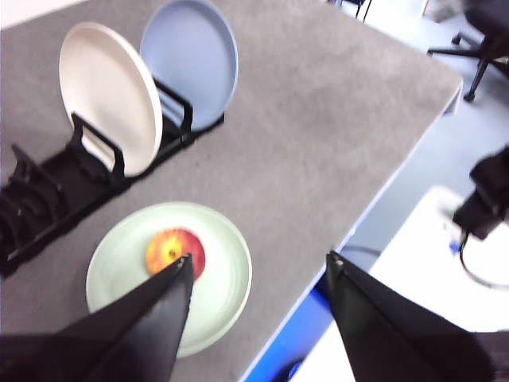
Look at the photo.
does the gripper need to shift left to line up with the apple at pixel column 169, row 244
Yes

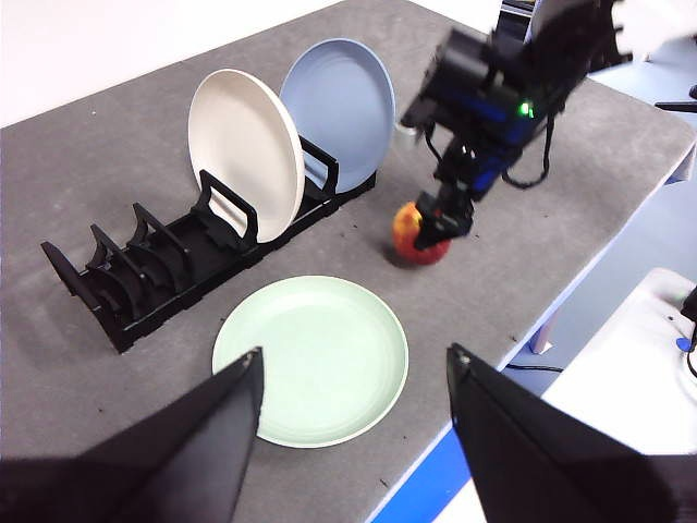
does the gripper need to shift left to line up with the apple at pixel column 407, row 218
No

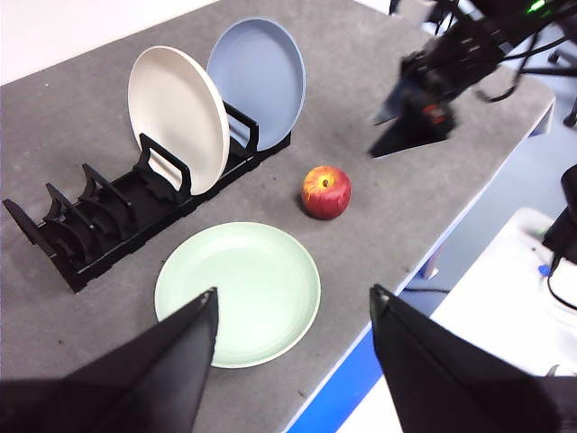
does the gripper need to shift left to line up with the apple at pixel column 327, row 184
No

